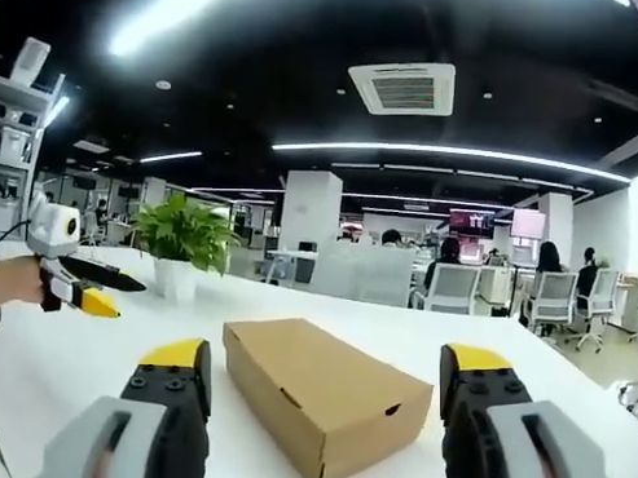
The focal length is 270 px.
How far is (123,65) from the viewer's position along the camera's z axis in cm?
198.0

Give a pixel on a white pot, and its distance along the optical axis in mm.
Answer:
(176, 280), 753 mm

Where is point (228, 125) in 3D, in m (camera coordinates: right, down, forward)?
(-1.370, -1.700, 3.695)

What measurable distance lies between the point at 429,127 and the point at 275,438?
3692 mm

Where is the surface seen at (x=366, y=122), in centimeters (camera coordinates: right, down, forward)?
(63.2, -152.3, 328.5)

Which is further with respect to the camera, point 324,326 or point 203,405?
point 324,326

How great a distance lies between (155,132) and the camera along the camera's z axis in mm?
3842

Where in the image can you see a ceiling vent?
(405,87)

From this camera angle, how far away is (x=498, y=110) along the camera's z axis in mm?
2372

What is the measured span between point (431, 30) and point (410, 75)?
48.8cm

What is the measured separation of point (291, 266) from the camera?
14.737 feet

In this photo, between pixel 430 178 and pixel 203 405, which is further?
pixel 430 178

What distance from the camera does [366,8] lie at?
1.442 metres

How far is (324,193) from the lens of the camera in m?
4.987

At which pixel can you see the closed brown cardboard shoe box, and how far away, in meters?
(321,394), 0.242 meters

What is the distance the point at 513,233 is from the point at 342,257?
272.1 cm

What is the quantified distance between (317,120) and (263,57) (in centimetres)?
136.0

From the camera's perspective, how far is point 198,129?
12.497 ft

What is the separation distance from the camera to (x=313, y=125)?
139.75 inches

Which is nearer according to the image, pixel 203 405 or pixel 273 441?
pixel 203 405

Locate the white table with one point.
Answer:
(49,362)
